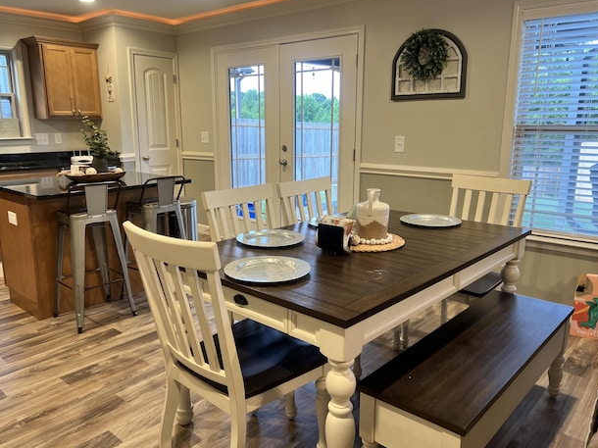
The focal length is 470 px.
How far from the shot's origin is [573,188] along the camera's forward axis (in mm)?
3084

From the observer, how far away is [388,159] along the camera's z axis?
153 inches

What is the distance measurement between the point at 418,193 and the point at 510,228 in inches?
53.7

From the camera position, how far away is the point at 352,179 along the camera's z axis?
162 inches

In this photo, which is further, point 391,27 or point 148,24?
point 148,24

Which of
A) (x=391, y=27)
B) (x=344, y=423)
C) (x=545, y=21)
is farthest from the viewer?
(x=391, y=27)

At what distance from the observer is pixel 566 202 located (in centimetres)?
313

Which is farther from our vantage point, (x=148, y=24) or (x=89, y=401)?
(x=148, y=24)

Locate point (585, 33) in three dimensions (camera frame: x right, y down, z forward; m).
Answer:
(1.77, -1.18, 2.90)

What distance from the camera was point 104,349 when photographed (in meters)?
2.78

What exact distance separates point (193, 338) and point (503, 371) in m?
1.09

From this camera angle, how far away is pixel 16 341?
286 centimetres

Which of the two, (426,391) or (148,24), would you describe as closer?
(426,391)

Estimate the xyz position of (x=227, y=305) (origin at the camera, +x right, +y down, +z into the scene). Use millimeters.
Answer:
(-254, 291, 1679)

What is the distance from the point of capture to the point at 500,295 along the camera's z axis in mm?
2407

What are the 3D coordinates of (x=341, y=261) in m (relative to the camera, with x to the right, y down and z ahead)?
(0.17, 0.14, 1.83)

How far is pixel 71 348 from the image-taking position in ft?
9.15

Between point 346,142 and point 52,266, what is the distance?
8.16 ft

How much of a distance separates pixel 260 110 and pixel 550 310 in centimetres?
340

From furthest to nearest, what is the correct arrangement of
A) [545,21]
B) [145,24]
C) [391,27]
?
[145,24] → [391,27] → [545,21]

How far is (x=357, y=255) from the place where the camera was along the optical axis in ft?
6.25

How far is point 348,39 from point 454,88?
1043mm

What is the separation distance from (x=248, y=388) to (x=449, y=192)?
8.38ft
